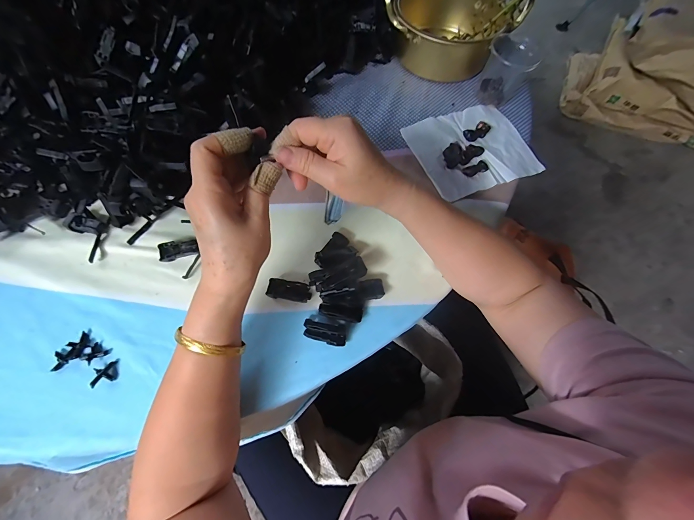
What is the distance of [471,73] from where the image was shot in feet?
1.599

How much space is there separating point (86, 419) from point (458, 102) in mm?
610

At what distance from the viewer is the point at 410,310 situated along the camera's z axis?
1.129 feet

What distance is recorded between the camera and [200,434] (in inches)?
9.27

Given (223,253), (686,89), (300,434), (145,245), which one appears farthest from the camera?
(686,89)

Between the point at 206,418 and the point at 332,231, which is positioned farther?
the point at 332,231

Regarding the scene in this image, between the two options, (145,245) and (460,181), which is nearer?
(145,245)

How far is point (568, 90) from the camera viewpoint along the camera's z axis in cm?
170.0

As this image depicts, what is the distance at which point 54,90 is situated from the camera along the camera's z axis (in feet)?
1.192

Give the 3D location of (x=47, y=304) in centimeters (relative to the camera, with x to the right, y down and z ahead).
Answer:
(-32.8, 4.9, 33.2)

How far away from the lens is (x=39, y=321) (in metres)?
0.325

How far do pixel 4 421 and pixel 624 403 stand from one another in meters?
0.521

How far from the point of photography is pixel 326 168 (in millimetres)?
238

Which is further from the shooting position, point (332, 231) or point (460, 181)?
point (460, 181)

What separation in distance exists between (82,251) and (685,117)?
251.5 cm

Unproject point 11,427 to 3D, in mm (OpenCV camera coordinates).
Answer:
(-314, 157, 285)

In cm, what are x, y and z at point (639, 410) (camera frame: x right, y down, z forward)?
(19.3, 10.0, 20.0)

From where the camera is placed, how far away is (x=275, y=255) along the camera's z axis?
1.194 feet

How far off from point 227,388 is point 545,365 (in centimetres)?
28.2

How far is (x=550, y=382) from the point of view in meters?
0.273

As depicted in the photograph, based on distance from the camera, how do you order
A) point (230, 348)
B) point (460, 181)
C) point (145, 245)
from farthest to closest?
point (460, 181) > point (145, 245) > point (230, 348)

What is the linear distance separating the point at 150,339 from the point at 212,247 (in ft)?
0.566

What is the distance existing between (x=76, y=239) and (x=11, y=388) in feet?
0.535
